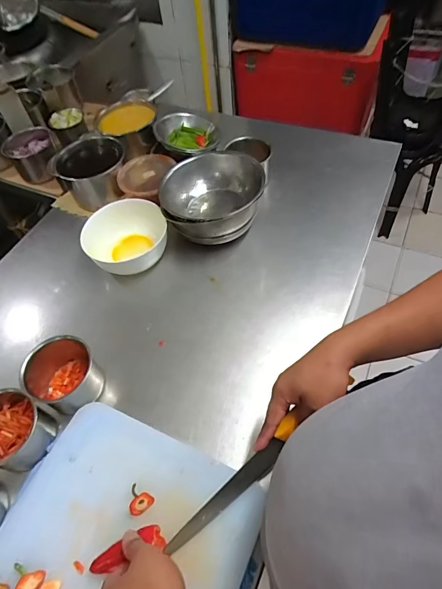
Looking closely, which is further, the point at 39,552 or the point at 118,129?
the point at 118,129

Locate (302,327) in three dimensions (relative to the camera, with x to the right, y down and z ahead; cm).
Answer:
(16.4, 6.7, 74.8)

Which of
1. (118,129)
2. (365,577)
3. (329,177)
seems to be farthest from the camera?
(118,129)

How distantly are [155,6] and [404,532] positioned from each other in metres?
1.991

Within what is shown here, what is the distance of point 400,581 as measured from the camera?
0.228 meters

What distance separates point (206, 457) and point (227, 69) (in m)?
1.892

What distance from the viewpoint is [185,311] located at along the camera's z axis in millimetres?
769

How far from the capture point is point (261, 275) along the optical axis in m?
0.820

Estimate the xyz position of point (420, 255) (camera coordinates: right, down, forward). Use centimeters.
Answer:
(102.3, -20.1, 190.7)

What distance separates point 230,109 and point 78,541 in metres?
2.134

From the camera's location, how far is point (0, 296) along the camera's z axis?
0.845 meters

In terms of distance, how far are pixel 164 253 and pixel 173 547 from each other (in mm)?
567

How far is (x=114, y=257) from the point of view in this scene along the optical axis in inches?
34.28

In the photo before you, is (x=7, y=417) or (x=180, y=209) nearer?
(x=7, y=417)

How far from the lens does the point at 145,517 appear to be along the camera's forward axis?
0.542m

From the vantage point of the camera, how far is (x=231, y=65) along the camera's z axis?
1.832m

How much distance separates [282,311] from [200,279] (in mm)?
199

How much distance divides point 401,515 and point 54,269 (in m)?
0.810

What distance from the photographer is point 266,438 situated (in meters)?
0.509

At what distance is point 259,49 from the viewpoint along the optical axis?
5.836 feet

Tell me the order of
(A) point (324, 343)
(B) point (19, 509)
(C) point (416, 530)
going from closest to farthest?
1. (C) point (416, 530)
2. (A) point (324, 343)
3. (B) point (19, 509)

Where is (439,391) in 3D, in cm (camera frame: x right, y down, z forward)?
(15.4, 6.8, 26.2)
